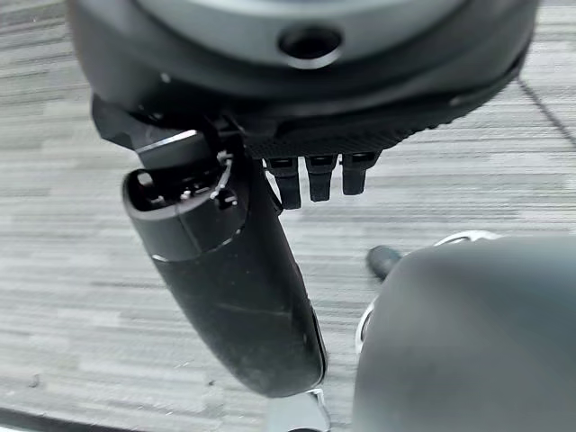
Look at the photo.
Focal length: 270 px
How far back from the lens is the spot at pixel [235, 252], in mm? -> Its depth is about 73 mm.
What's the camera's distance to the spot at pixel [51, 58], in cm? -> The camera is 75.6 cm from the spot at pixel [51, 58].
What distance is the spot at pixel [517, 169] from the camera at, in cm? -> 54.4 cm.
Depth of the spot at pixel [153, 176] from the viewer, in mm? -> 66 mm, roughly.
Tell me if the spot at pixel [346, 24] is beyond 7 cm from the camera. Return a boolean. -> false
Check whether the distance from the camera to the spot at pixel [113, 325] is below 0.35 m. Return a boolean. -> false
